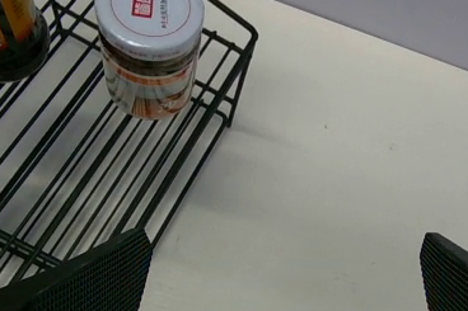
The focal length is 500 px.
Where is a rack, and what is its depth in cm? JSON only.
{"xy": [62, 189], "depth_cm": 46.2}
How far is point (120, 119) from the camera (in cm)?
50.0
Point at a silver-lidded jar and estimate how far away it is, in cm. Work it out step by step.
Location: (151, 38)
Edges: (101, 41), (200, 41)
Apparent span = 200 − 101 = 99 px
Actual span ≈ 5.6 cm
Distance from the camera = focal length × actual span / apparent span = 500 × 5.6 / 99 = 28.3 cm
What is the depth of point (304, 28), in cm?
60.1
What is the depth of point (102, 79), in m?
0.51
